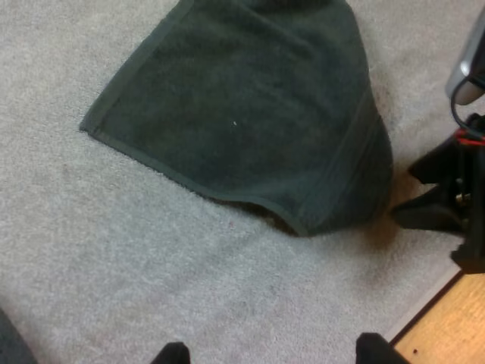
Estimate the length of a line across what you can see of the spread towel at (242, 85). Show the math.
Real size ≈ 23.0 cm
Opposite edges: (141, 44), (390, 145)
Size in pixels = √((390 - 141)² + (145 - 44)²) = 269 px
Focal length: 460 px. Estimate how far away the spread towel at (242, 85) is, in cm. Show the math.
Depth = focal length · real size / size in pixels = 460 · 23.0 / 269 = 39.3 cm
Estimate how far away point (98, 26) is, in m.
0.383
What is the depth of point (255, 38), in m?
0.422
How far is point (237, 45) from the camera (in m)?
0.415
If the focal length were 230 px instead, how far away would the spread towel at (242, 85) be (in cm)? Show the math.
Depth = focal length · real size / size in pixels = 230 · 23.0 / 269 = 19.7 cm
